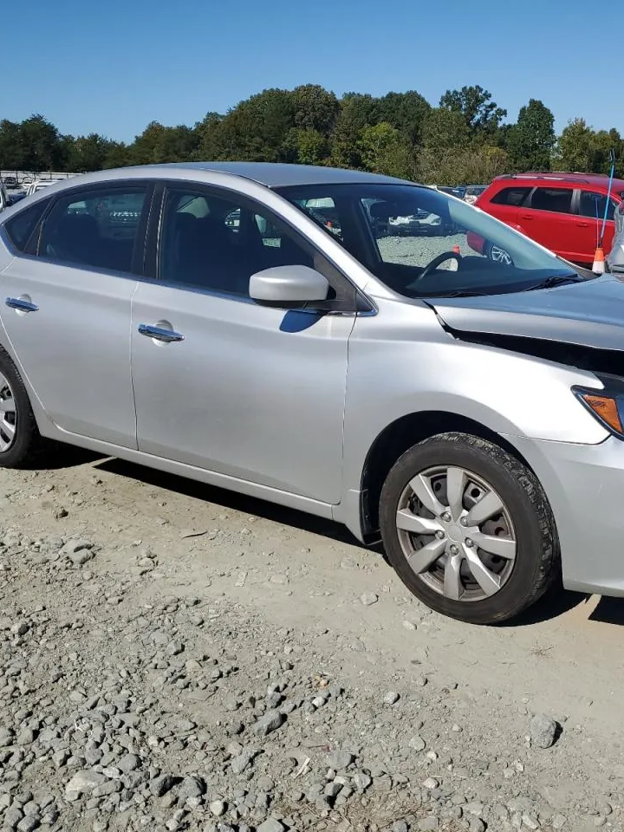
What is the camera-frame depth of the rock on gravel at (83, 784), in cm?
279.9
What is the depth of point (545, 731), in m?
3.082
